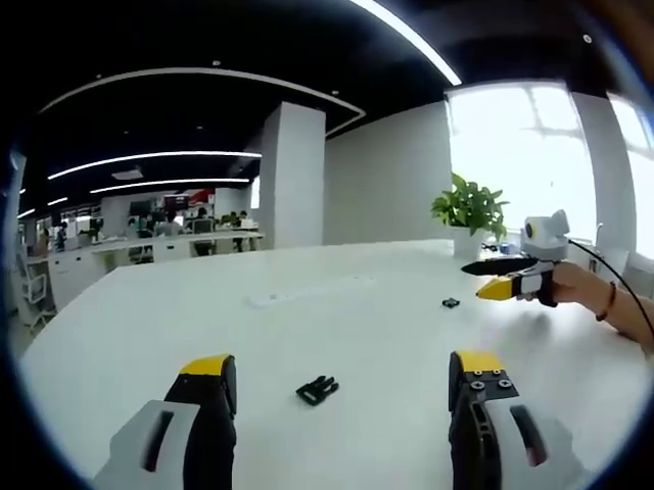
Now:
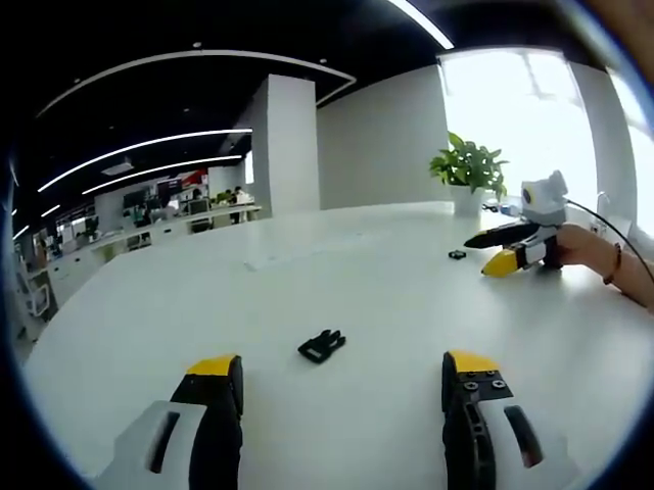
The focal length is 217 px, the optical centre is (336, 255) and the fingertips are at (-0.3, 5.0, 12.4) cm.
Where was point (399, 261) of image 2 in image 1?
[396, 309]
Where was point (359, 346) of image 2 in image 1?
[351, 391]
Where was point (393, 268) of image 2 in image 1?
[391, 317]
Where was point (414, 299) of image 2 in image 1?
[407, 348]
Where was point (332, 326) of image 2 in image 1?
[328, 372]
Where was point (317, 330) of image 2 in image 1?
[313, 376]
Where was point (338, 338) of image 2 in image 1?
[332, 384]
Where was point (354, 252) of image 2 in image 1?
[354, 299]
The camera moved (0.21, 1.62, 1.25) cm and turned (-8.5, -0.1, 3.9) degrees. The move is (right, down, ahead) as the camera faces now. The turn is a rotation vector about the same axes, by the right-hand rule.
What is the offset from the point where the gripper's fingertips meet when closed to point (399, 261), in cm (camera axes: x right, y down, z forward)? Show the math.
In image 1: (396, 309)
Lens distortion: too large to triangulate
Depth ≈ 27.7 cm
Right of the camera ≈ 8.3 cm
Down from the camera ≈ 0.9 cm
From the fingertips = (right, down, depth) - fingertips = (8.3, 0.9, 27.7) - (-0.3, 5.0, 12.4) = (8.6, -4.1, 15.3) cm
Between the fingers? no
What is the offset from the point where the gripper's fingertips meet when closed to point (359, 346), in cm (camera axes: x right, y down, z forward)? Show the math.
In image 1: (351, 391)
Lens distortion: too large to triangulate
Depth ≈ 13.1 cm
Right of the camera ≈ 1.5 cm
Down from the camera ≈ 5.9 cm
From the fingertips = (right, down, depth) - fingertips = (1.5, 5.9, 13.1) - (-0.3, 5.0, 12.4) = (1.8, 0.9, 0.7) cm
Between the fingers? maybe
